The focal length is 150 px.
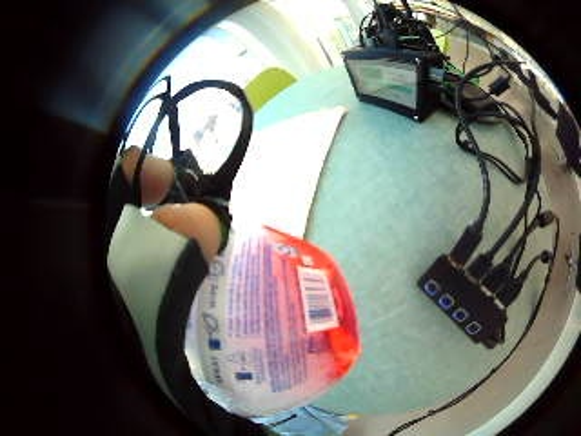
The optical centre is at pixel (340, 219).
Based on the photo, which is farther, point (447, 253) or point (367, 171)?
point (367, 171)

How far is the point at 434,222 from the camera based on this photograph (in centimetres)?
13.8

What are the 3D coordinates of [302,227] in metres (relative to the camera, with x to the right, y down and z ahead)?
(-0.049, 0.010, 0.187)

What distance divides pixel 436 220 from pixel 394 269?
0.226 ft

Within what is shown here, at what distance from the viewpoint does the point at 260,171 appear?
0.26m

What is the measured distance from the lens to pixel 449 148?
14.4 cm

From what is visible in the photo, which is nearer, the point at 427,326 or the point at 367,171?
the point at 427,326

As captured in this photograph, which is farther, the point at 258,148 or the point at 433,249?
the point at 258,148

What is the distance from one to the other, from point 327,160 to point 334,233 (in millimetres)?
108

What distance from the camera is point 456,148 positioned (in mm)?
140

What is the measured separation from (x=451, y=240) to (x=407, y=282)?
0.210 feet

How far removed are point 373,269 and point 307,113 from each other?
315 mm

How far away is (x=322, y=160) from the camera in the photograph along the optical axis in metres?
0.20

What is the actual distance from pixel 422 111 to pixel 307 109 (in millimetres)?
235

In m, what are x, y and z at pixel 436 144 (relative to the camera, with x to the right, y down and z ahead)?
(0.126, -0.099, 0.152)

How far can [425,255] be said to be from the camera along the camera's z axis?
5.28 inches

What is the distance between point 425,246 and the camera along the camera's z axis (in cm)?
13.6

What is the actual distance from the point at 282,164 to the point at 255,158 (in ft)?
0.36

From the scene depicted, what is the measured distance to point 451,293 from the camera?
9.8 centimetres

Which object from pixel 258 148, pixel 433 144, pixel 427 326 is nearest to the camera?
pixel 427 326

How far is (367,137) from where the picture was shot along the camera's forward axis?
0.630 feet

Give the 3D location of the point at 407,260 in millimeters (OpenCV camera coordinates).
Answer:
(69, 42, 140)

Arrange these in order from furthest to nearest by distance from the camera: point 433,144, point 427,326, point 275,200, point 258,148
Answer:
point 258,148 > point 275,200 > point 433,144 > point 427,326
